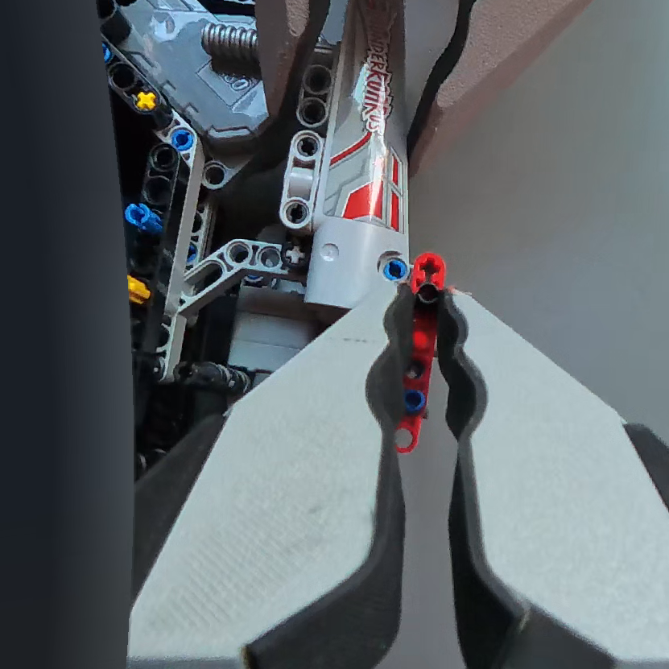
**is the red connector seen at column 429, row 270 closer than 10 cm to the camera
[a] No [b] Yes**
[a]

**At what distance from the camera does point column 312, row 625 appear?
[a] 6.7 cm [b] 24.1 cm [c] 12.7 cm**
[a]

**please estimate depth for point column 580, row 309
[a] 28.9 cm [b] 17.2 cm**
[b]

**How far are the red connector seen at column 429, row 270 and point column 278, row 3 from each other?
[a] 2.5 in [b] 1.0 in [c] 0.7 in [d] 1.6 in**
[a]

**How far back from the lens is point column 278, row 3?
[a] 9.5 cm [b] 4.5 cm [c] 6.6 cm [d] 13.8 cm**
[d]

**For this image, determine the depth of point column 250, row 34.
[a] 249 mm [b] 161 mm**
[b]

